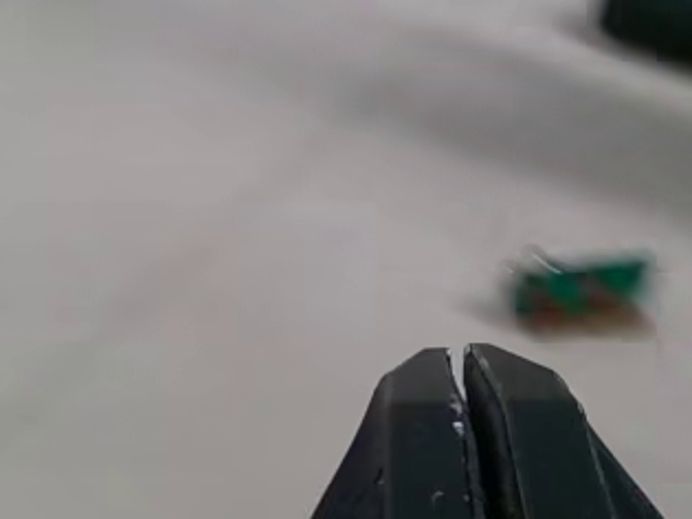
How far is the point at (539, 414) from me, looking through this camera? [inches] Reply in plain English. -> The estimated depth of the point at (539, 414) from the camera is 2.9 inches.
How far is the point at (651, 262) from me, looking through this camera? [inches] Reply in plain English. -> The estimated depth of the point at (651, 262) from the camera is 11.5 inches.
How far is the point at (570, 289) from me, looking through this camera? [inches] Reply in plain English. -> The estimated depth of the point at (570, 289) from the camera is 10.6 inches.
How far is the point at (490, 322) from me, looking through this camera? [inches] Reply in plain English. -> The estimated depth of the point at (490, 322) from the camera is 10.5 inches.
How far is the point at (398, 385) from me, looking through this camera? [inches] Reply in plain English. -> The estimated depth of the point at (398, 385) from the camera is 3.2 inches.
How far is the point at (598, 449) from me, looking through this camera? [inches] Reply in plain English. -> The estimated depth of the point at (598, 449) from the camera is 2.7 inches.
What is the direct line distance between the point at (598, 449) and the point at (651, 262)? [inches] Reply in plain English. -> The segment joining the point at (598, 449) and the point at (651, 262) has a length of 9.3 inches.
